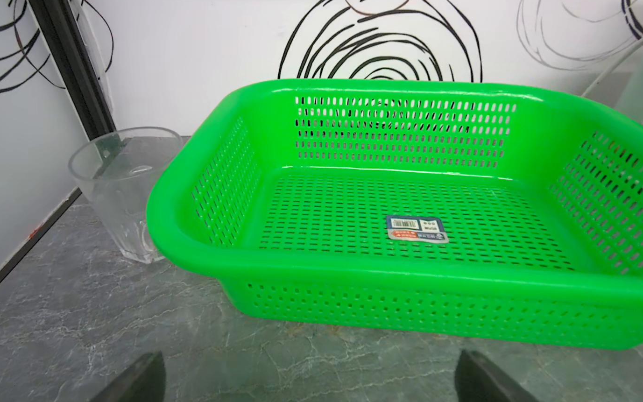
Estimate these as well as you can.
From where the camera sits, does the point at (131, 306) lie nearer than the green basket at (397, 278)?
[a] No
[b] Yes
a
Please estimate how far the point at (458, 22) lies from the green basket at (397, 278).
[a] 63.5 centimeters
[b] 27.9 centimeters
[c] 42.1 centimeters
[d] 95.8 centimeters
c
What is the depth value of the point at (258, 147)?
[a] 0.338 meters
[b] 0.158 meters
a
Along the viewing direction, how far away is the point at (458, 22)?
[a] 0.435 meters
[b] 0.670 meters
a
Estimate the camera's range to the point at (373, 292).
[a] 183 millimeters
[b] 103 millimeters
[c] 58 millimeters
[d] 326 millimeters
a
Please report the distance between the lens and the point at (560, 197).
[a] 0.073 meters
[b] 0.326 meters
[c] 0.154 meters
b
